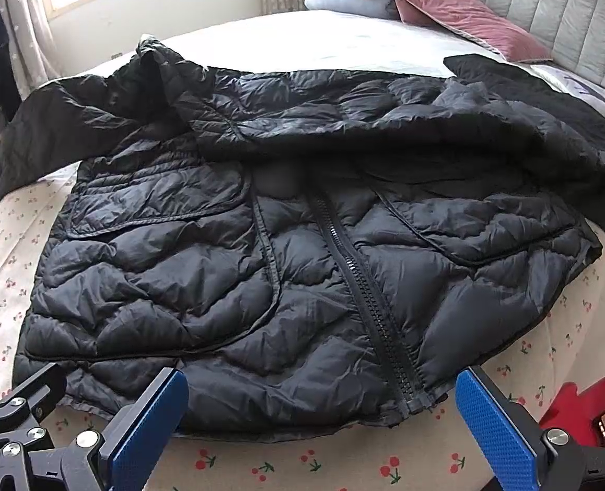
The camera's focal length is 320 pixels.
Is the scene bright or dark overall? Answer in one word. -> Bright
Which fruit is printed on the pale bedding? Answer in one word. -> Cherries
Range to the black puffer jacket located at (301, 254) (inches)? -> about 9.0in
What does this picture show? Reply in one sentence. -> A black quilted jacket is spread out on a bed, partly folded over, with a gripper's two blue-padded jaws at the bottom of the view.
